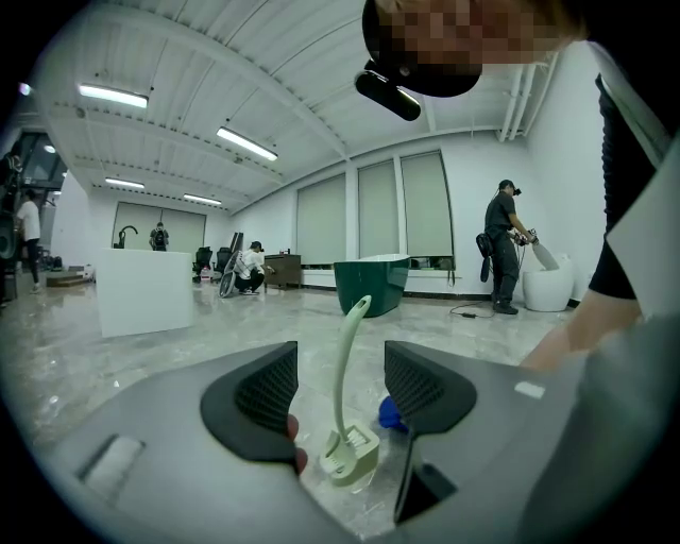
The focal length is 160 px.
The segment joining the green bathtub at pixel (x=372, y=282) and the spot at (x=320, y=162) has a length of 3.08 m.
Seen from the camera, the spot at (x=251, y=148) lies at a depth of 2.12 m.
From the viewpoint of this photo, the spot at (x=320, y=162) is 3.09 m away.
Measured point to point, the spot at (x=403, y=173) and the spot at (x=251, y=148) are 2.69 m apart.
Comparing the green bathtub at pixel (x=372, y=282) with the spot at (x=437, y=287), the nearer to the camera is the green bathtub at pixel (x=372, y=282).
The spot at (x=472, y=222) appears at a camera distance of 1.93 m.
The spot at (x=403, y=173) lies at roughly 2.55 m from the camera.
